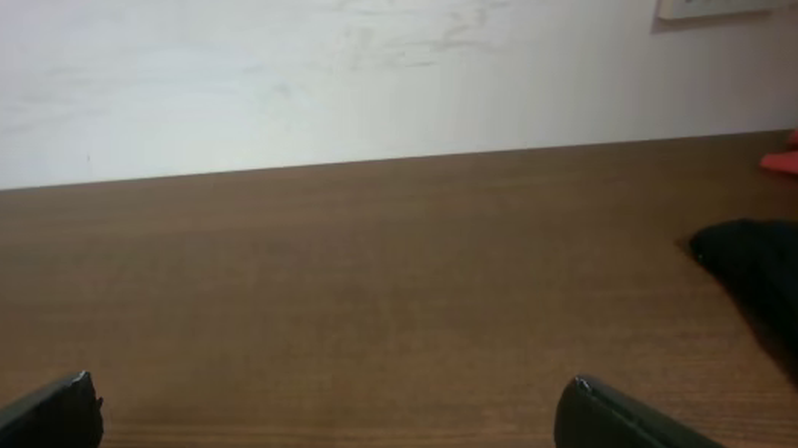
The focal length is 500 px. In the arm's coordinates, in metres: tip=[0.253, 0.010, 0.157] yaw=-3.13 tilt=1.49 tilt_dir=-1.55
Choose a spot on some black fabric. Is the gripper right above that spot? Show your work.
Black fabric: pixel (760, 255)
Going straight down, the gripper lands: below the picture
Gap right in the picture ≈ 0.294 m
Gap up in the picture ≈ 0.229 m
Picture right, in the arm's axes = (cos(yaw), sin(yaw)) = (cos(-3.13), sin(-3.13)) = (-1.000, -0.012)
Picture up, in the arm's axes = (-sin(yaw), cos(yaw)) = (0.012, -1.000)
Move = gap right × picture right + gap up × picture up = 0.294 × (-1.000, -0.012) + 0.229 × (0.012, -1.000) = (-0.291, -0.233) m
Goal = tip + move = (0.253, 0.010) + (-0.291, -0.233) = (-0.038, -0.223) m
Length of the move = √((-0.291)² + (-0.233)²) = 0.373 m
Lined up (within 0.02 m)? 0.373 ≥ 0.02, so no
